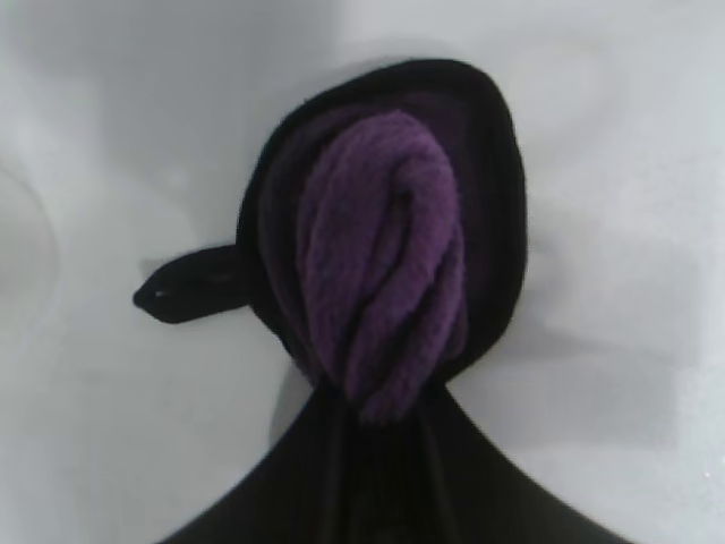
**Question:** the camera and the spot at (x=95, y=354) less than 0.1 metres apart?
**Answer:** no

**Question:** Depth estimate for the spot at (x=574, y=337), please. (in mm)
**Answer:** approximately 151 millimetres

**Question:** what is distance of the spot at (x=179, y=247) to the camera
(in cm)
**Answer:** approximately 17 centimetres

